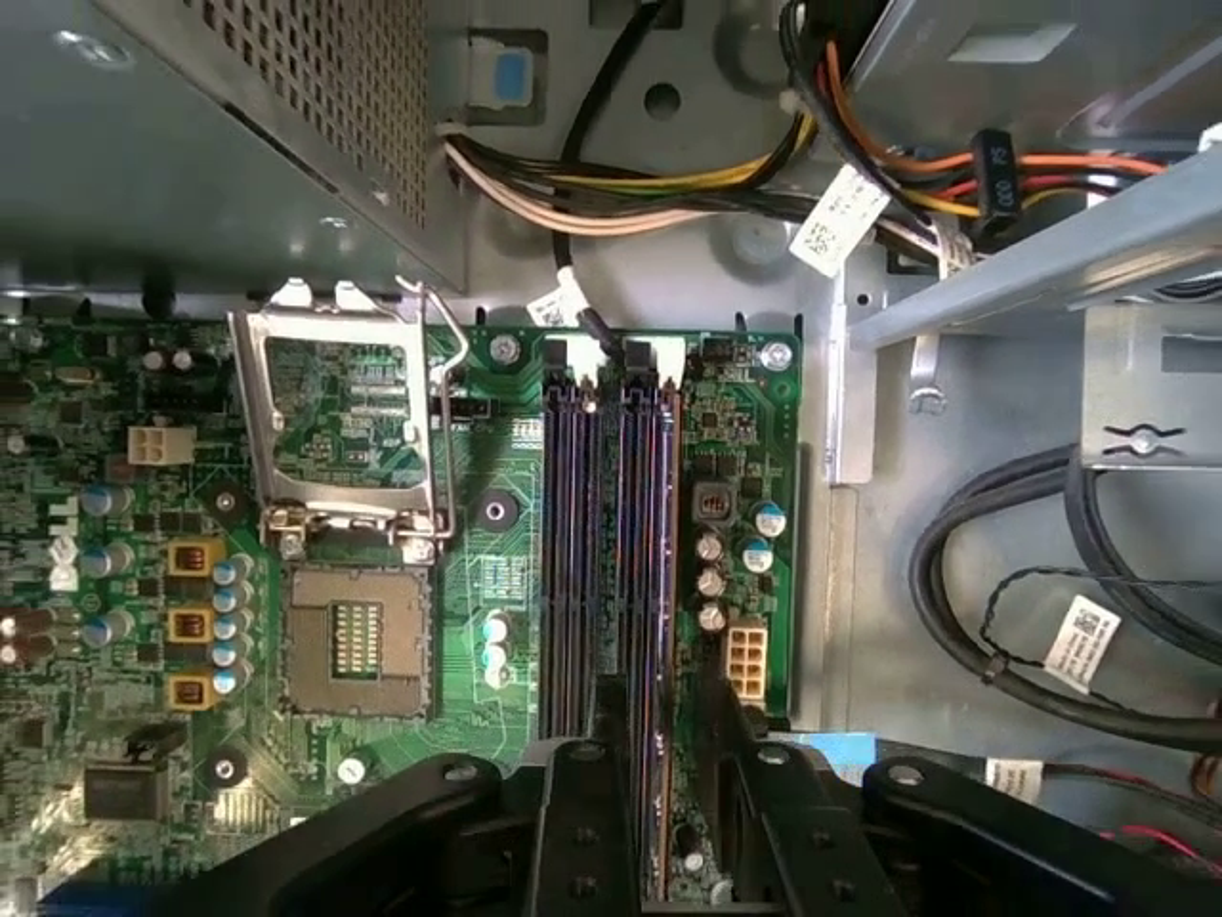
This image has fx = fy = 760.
The width of the CPU socket is 3.9 cm.
Taking depth into account, the green motherboard located at (115, 574) and the ram located at (665, 553) are 15.4 cm apart.
